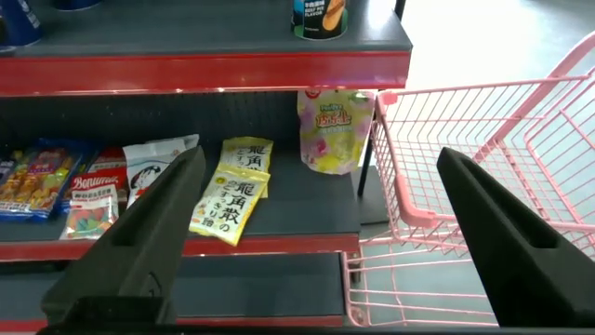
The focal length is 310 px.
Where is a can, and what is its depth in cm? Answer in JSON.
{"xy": [319, 19], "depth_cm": 32.2}
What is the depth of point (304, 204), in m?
0.700
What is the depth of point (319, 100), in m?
0.678
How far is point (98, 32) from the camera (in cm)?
36.2
